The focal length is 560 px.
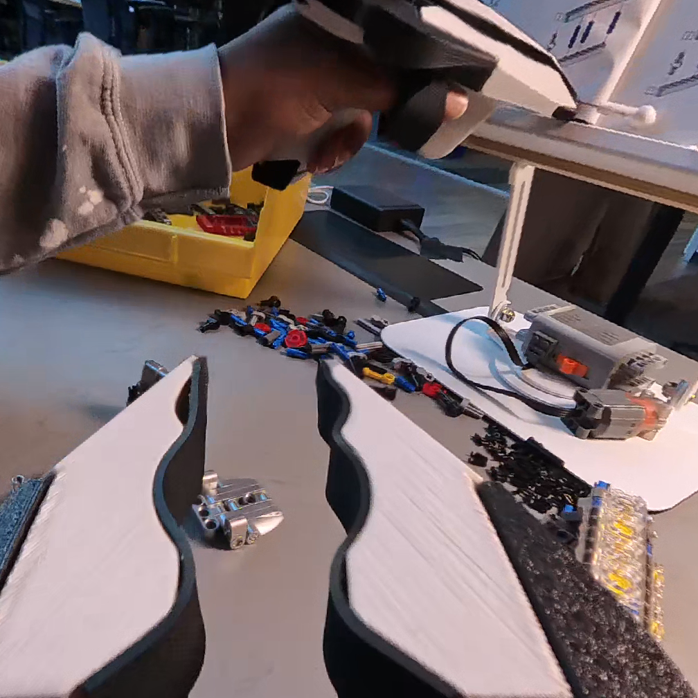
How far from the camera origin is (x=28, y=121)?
0.843 feet

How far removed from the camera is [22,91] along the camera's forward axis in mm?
255

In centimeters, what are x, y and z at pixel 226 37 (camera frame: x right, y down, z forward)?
(-6.7, -15.4, 30.2)

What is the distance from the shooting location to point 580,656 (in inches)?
2.67

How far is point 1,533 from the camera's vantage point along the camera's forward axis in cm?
7.4

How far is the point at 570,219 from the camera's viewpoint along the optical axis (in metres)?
2.610

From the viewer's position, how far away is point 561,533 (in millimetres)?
282

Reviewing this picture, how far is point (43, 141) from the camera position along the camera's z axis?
261 mm

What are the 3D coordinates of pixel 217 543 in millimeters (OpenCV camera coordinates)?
(-60, 88, 234)

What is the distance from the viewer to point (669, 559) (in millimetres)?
294

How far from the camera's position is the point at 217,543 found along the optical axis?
0.234m

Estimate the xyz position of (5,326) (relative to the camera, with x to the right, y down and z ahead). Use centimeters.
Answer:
(-23.7, -1.4, 35.6)
